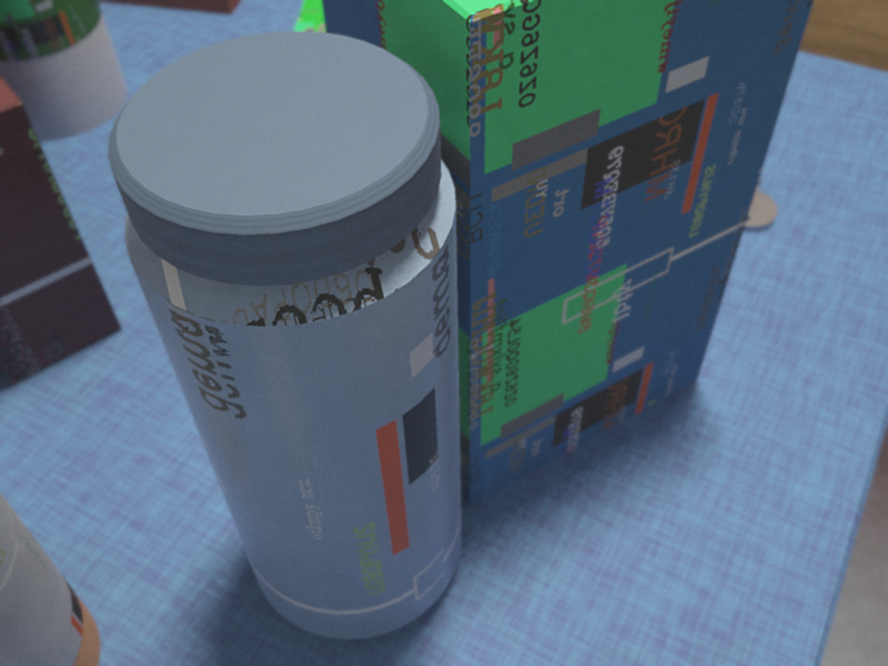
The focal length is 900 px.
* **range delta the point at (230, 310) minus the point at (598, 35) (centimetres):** -2.5
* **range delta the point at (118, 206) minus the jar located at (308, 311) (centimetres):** 22.4
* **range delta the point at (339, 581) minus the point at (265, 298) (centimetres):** 7.0
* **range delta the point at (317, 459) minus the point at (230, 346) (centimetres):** 2.4
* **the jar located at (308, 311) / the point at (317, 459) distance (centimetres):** 4.1
